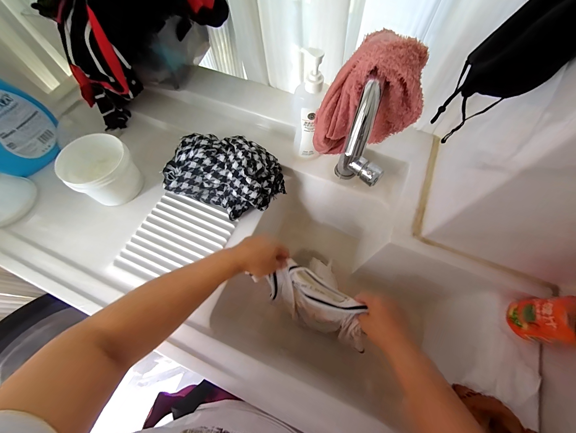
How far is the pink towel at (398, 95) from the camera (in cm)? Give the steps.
Edges: (391, 30), (329, 154)
Physical size: about 17.5 cm
Apparent size = sqrt((391 - 329)^2 + (154 - 30)^2) = 139 px
Focal length: about 250 px
Depth = focal length * physical size / apparent size = 250 * 17.5 / 139 = 31.5 cm
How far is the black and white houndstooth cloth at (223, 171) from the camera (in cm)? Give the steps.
Edges: (163, 180), (284, 180)
Physical size: about 25.7 cm
Apparent size = 284 - 163 = 121 px
Depth = focal length * physical size / apparent size = 250 * 25.7 / 121 = 53.1 cm
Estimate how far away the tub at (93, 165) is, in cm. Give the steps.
Edges: (54, 173), (141, 173)
Physical size: about 17.5 cm
Apparent size = 141 - 54 = 87 px
Depth = focal length * physical size / apparent size = 250 * 17.5 / 87 = 50.3 cm
